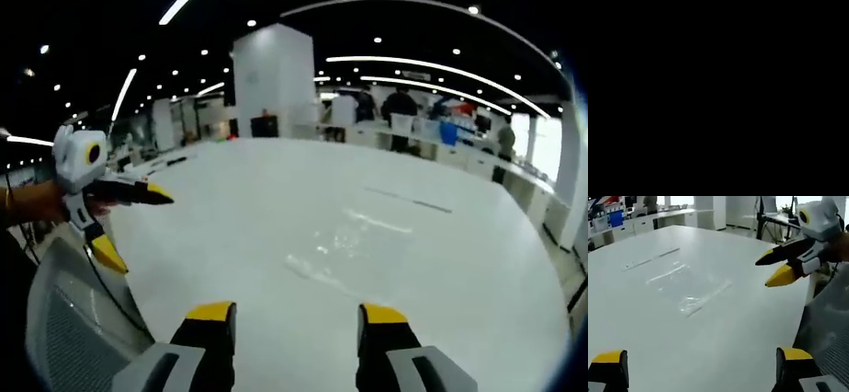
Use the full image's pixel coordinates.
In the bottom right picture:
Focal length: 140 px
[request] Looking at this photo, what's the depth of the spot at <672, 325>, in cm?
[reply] Approx. 28.2 cm
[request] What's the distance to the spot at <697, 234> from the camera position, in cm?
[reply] Approx. 89.8 cm
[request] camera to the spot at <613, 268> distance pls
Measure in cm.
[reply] Approx. 48.5 cm
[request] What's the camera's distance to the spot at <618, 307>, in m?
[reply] Approx. 0.307 m
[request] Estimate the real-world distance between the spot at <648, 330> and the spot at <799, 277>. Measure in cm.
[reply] Approx. 29.9 cm
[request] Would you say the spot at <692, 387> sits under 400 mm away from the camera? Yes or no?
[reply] Yes
